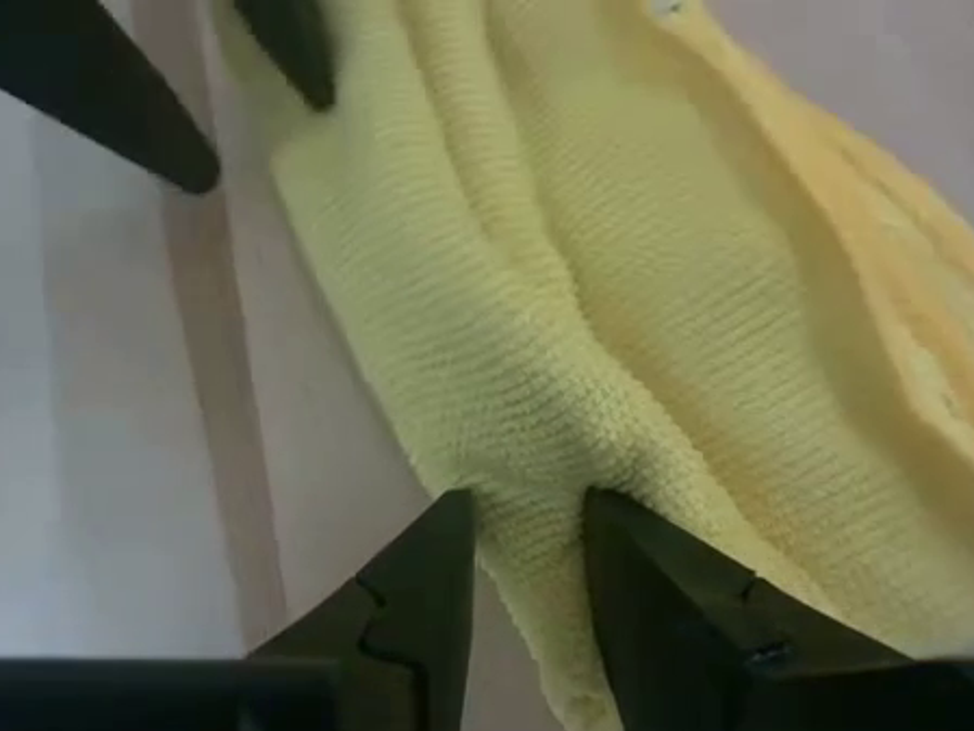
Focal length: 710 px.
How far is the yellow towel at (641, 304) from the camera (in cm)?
11.4
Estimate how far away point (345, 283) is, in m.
0.123
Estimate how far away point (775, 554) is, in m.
0.106
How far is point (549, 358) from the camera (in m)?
0.104
